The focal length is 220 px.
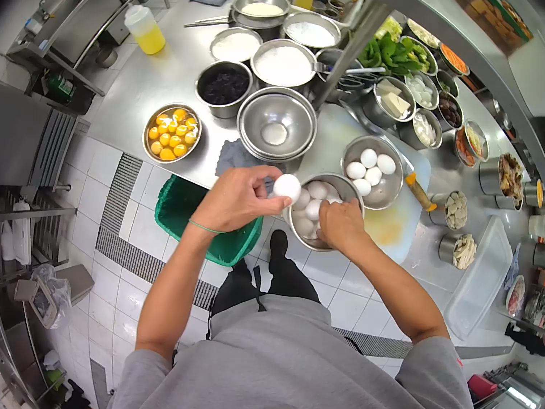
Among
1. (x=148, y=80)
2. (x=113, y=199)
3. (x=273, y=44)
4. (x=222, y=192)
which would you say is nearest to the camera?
(x=222, y=192)

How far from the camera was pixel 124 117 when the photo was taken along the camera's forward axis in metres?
0.533

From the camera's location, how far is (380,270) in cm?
33.1

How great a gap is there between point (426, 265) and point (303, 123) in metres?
0.607

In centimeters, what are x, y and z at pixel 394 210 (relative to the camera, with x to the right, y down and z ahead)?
(33.7, 1.4, 55.1)

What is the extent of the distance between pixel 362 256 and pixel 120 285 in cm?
175.5

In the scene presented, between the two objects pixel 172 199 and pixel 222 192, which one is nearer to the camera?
pixel 222 192

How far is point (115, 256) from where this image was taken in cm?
133.9

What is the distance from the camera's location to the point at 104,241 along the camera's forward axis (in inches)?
52.33

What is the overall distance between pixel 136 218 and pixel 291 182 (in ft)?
4.600

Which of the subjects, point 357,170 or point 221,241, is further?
point 221,241

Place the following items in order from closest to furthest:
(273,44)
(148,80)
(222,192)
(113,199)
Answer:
1. (222,192)
2. (273,44)
3. (148,80)
4. (113,199)

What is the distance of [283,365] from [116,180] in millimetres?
1663

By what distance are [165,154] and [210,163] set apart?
12.1 cm

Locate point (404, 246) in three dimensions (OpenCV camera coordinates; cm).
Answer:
(39.0, 12.0, 56.7)

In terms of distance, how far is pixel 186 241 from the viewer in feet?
0.898

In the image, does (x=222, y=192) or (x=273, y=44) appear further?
(x=273, y=44)

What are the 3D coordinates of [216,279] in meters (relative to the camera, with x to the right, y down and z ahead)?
(-0.399, 0.533, 1.483)

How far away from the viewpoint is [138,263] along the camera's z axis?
4.566 ft

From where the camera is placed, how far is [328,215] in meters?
0.403

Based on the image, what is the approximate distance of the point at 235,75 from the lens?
0.488 m

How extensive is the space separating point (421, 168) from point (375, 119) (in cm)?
20.2

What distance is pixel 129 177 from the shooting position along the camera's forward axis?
1.387 metres
